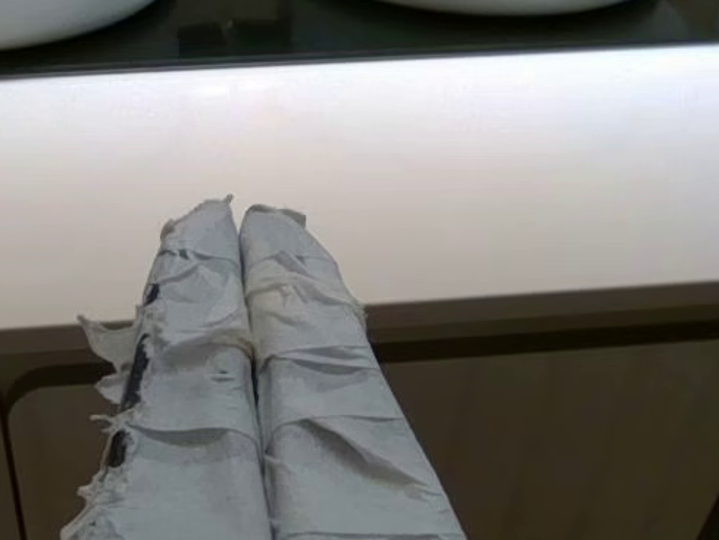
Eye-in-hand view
Compare the depth of the point at (216, 66) and the point at (27, 355); which is closer to the camera?
a) the point at (216, 66) b) the point at (27, 355)
b) the point at (27, 355)
Camera-to-point at (153, 153) range?
a) 22.5 inches b) 38.2 inches
a) 22.5 inches
Answer this for the image: the point at (96, 34) closer to the camera than the point at (109, 125)?
a) Yes b) No
b) No
